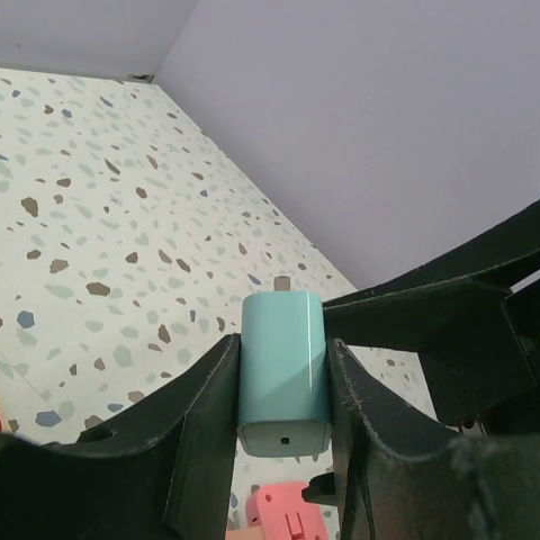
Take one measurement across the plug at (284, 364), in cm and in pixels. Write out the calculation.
Actual size ≈ 5.2 cm
Edge pixels: (284, 290), (284, 456)
Size in pixels = 456 - 290 = 166 px
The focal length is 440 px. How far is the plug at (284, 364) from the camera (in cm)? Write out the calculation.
Depth = focal length * actual size / size in pixels = 440 * 5.2 / 166 = 13.8 cm
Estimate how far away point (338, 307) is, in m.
0.167
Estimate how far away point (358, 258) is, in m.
0.771
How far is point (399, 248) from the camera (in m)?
0.742
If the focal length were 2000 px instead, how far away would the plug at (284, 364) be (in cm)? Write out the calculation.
Depth = focal length * actual size / size in pixels = 2000 * 5.2 / 166 = 62.7 cm
